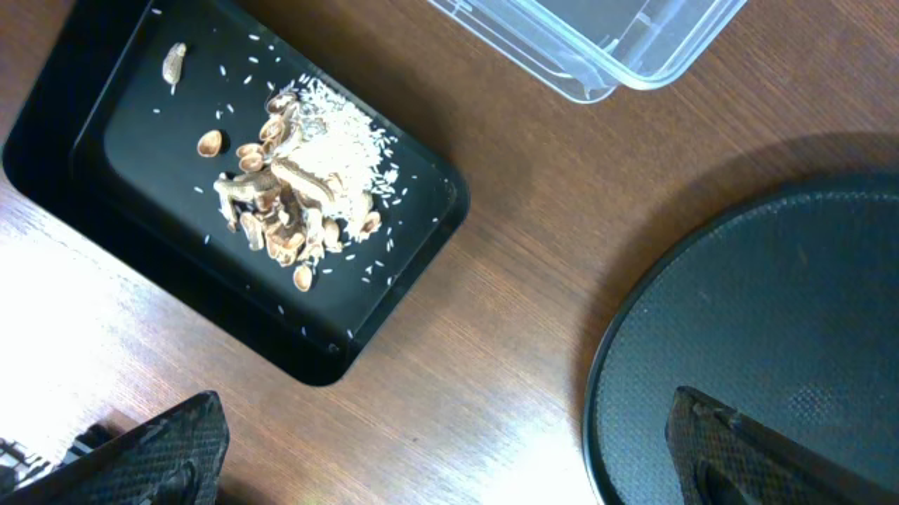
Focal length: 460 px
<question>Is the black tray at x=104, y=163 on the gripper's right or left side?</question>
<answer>left</answer>
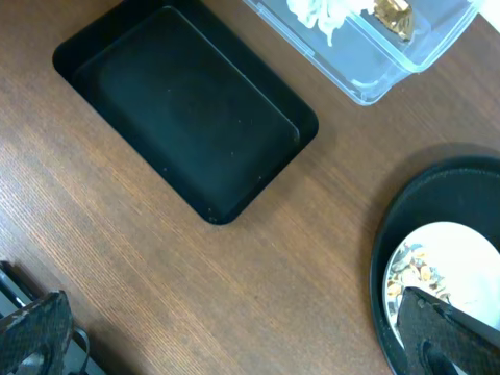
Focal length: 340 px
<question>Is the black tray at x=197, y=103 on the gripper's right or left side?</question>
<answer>left</answer>
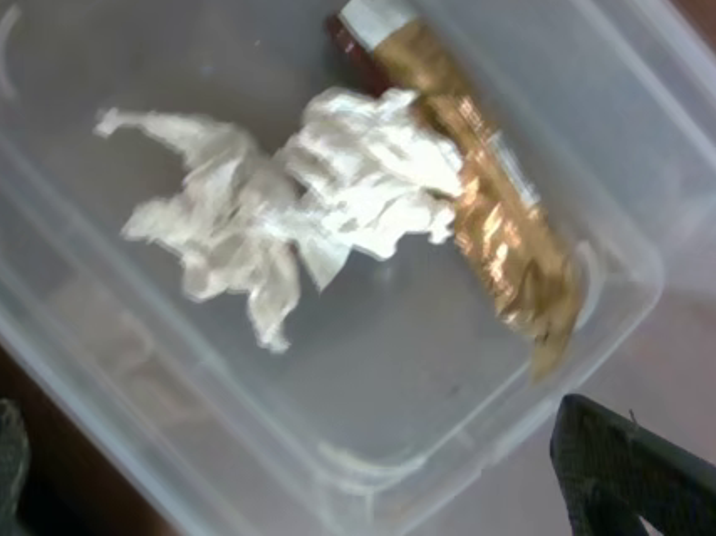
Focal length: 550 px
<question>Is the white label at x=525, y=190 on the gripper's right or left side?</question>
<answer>right</answer>
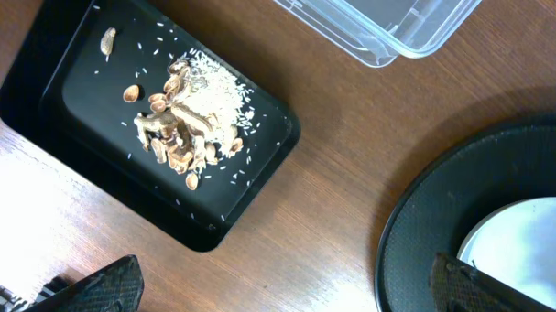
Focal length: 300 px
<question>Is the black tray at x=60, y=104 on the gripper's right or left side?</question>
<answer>left</answer>
